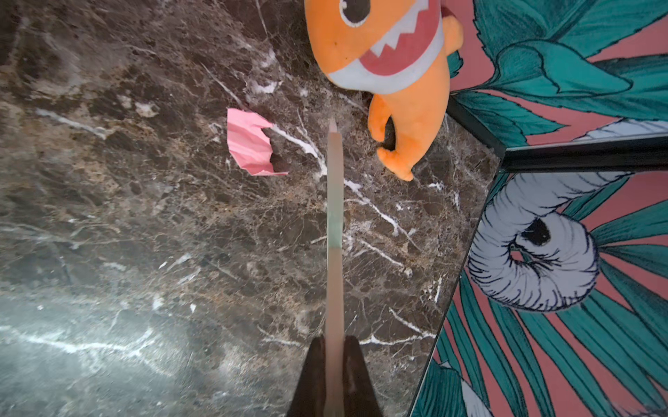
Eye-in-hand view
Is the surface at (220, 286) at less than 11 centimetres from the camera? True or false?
false

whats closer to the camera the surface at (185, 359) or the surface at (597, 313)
surface at (185, 359)

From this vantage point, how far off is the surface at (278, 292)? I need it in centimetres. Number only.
27.0

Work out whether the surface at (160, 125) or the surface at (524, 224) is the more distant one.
surface at (524, 224)

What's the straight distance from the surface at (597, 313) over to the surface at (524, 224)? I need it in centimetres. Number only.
14.4

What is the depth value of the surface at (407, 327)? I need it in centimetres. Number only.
35.6

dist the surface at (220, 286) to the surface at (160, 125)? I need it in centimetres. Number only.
15.2

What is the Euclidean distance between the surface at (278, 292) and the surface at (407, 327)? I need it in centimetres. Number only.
21.0

